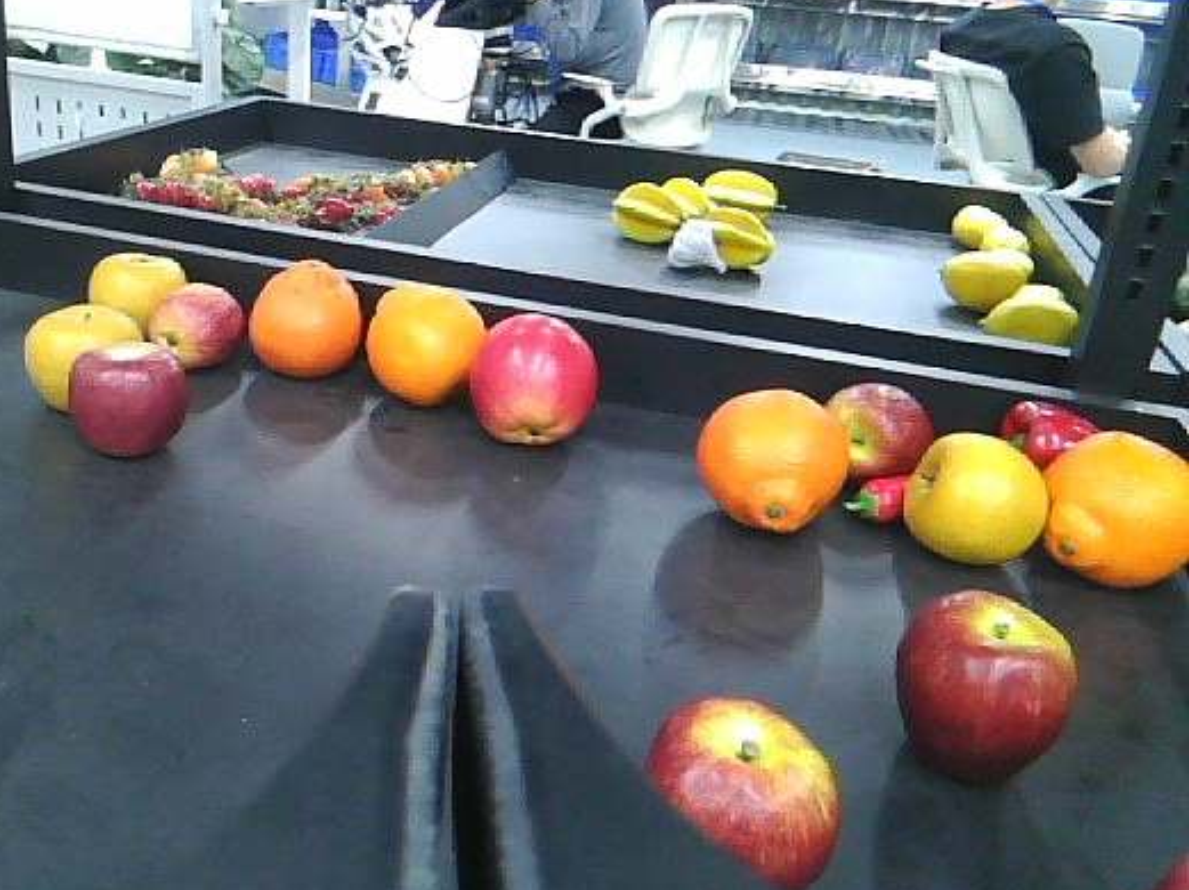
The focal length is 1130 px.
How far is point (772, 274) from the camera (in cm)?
135.2
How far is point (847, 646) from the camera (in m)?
0.635
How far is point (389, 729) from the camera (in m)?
0.086
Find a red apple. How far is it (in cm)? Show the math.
Position in the image: (532, 375)
Endpoints: (535, 313), (535, 443)
Span in the image = 443 - 313 = 130 px
True span ~ 9.7 cm
Depth = focal length * true span / span in the image = 1130 * 9.7 / 130 = 84.3 cm
